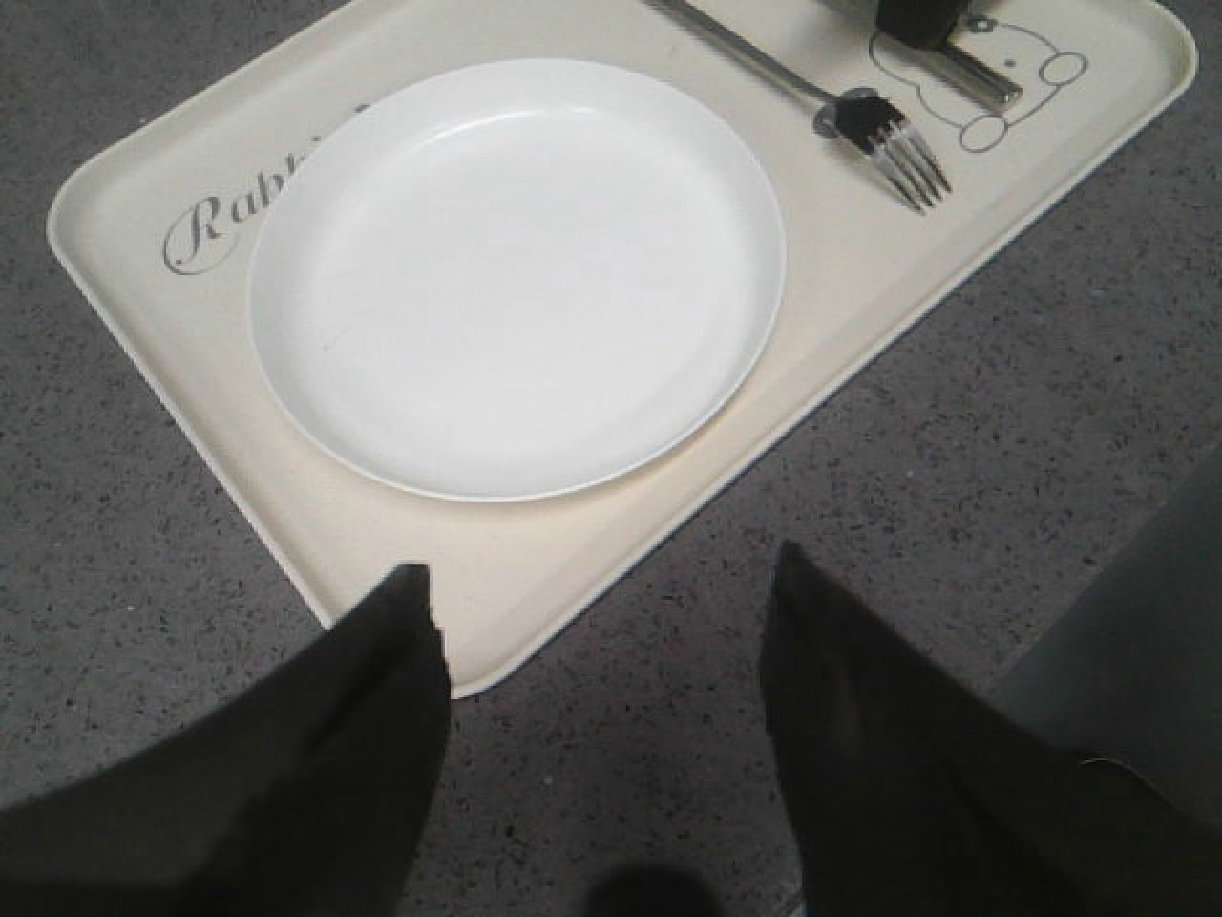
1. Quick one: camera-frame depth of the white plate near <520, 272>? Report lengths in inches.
Somewhere near 13.4 in.
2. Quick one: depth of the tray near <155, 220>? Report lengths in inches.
Somewhere near 14.5 in.
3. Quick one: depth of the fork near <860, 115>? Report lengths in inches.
Somewhere near 13.5 in.
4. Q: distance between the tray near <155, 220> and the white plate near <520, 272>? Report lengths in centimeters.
Estimated: 15.0 cm.
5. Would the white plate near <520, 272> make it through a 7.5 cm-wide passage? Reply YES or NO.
NO
